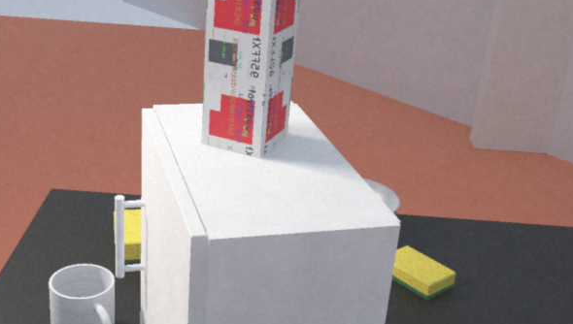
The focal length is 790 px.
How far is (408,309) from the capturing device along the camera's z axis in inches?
45.15

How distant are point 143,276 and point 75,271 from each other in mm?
103

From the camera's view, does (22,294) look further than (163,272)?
Yes

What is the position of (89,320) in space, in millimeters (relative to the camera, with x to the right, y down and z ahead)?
(-246, 199, 979)

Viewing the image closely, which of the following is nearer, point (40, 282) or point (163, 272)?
point (163, 272)

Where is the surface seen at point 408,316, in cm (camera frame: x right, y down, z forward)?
(17.3, 22.0, 113.1)

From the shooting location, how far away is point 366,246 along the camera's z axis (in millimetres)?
709

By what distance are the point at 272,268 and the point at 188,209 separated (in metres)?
0.092

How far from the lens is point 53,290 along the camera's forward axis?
0.973 m

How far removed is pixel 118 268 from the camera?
3.174 feet

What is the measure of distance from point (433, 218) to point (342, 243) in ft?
2.457

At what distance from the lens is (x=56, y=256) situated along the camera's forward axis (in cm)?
119.4

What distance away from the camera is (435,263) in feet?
4.005

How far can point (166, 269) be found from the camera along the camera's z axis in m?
0.802

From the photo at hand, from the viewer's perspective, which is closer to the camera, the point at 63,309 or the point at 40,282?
the point at 63,309

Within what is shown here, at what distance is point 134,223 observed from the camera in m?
1.233

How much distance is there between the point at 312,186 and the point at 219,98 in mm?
137

